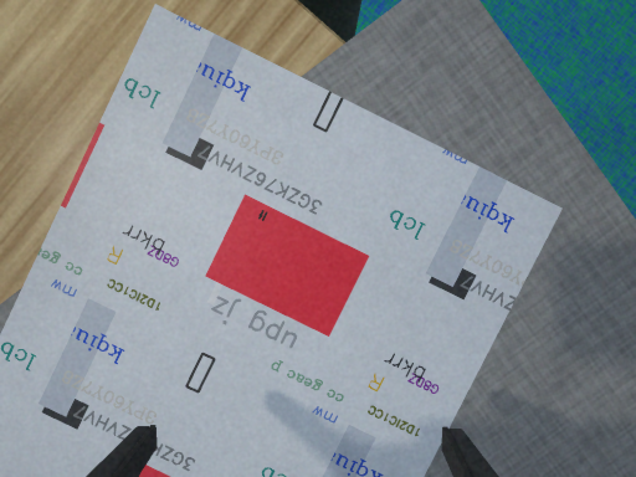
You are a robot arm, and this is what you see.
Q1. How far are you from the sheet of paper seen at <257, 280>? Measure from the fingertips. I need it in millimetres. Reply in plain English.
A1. The sheet of paper is located 77 millimeters from the end effector's fingertips.

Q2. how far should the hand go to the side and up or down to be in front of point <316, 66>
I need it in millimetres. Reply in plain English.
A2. The sideways and vertical offset from the gripper's axis to point <316, 66> is 4 millimeters right and 134 millimeters up.

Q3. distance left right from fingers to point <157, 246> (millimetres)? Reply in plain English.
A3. Centering the tool tip on point <157, 246> calls for a sideways translation of 70 millimeters left.

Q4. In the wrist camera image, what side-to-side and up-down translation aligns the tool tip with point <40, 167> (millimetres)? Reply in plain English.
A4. The lateral and vertical move bringing the gripper in line with point <40, 167> is 125 millimeters left and 89 millimeters up.

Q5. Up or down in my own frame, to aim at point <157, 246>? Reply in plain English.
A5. For the fingers to point right at point <157, 246>, the wrist-cam view says move up.

